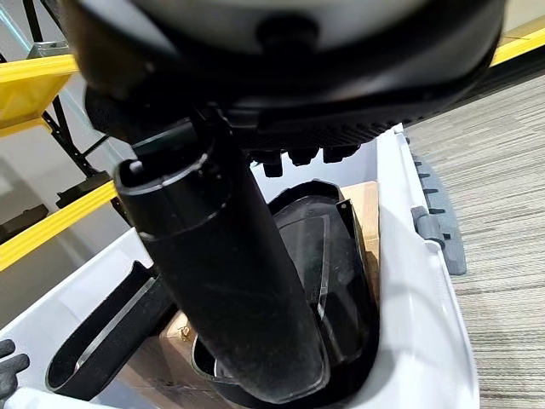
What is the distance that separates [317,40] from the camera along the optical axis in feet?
0.153

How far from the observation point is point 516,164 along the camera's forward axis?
0.829 m

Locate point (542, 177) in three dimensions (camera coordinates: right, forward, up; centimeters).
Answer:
(77.8, 72.9, 9.6)

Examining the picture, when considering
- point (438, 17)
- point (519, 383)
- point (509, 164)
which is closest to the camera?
point (438, 17)

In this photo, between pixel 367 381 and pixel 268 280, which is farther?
pixel 367 381

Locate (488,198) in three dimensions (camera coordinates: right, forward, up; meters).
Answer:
(0.653, 0.775, 0.040)

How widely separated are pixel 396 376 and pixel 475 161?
44.71 inches

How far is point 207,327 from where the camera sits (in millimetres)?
71

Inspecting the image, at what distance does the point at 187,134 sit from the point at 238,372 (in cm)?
7.3

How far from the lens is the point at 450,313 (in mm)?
107

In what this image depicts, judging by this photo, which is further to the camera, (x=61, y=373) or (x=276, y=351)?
(x=61, y=373)

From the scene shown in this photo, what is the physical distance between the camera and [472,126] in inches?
45.85

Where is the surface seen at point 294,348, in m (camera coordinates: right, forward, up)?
(0.007, 0.080, -0.042)

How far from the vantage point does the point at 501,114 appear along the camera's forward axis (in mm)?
1115

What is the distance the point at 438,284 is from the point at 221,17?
130 mm

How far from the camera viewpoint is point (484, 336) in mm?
483

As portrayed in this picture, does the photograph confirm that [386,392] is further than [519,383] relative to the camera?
No

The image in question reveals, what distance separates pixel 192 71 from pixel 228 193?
2.6 centimetres

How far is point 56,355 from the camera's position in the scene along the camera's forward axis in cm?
30.6

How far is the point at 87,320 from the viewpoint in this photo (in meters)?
0.342

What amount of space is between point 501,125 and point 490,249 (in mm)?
726

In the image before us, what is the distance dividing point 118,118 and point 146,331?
296mm

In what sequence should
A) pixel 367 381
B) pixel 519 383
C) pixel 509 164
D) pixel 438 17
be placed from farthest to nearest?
pixel 509 164 → pixel 519 383 → pixel 367 381 → pixel 438 17
